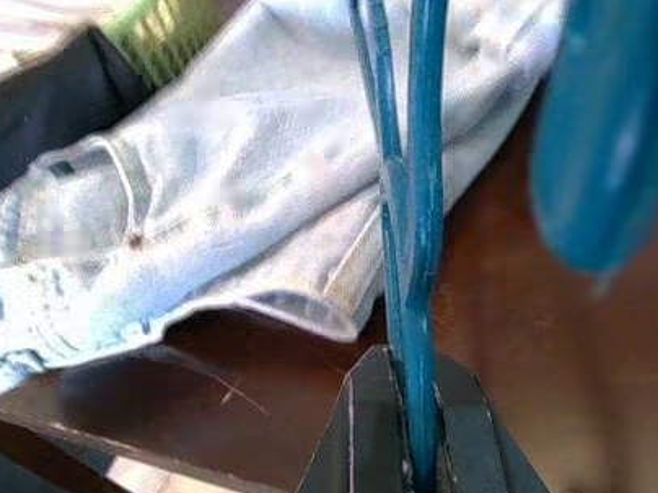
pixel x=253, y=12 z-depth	41.4 cm.
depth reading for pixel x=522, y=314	20.9 cm.
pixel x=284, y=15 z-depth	39.3 cm.
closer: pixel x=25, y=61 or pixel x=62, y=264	Pixel x=62, y=264.
